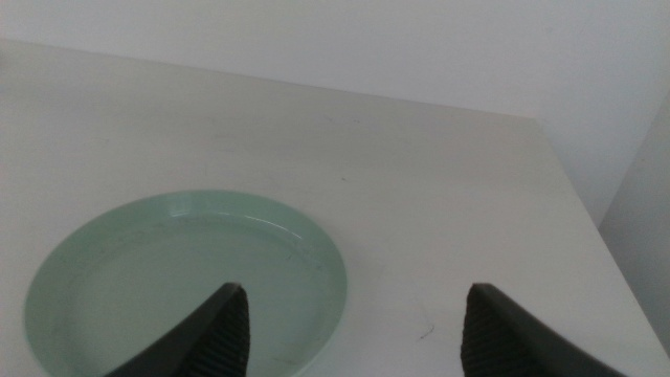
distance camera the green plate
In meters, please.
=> 0.309 m
